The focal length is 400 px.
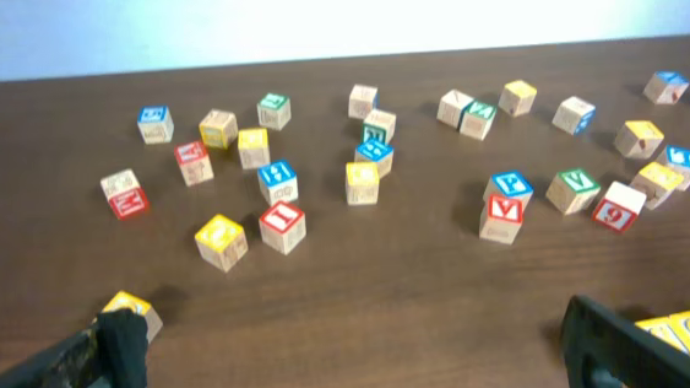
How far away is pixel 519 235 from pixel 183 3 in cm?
51.7

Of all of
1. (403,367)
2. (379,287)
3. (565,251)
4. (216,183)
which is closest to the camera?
(403,367)

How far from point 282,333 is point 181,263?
11.3 centimetres

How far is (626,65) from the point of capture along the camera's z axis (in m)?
0.623

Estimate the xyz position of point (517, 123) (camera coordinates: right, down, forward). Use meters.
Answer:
(0.221, -0.090, 0.509)

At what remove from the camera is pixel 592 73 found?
60.4cm

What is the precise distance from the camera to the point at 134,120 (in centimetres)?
49.0

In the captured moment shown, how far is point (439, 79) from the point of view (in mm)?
578

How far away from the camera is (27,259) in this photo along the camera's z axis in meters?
0.348

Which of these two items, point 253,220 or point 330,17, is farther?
point 330,17

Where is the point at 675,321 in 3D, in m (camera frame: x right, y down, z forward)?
(0.243, 0.093, 0.294)

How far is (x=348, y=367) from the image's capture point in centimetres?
29.3

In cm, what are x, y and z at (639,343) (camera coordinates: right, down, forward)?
(5.1, 2.6, 7.0)

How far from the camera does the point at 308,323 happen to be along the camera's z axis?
0.315 m

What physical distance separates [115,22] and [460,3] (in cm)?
50.3

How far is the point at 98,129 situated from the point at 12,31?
0.212m

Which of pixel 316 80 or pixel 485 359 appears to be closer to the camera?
pixel 485 359

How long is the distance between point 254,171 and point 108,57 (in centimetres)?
33.6

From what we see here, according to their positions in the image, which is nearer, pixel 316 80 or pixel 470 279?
pixel 470 279

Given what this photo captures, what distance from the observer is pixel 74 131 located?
47.3 centimetres

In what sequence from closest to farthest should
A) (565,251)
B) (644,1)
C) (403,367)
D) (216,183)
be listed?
(403,367), (565,251), (216,183), (644,1)

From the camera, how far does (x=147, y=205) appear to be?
15.41 inches

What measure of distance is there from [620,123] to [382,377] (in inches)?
18.05
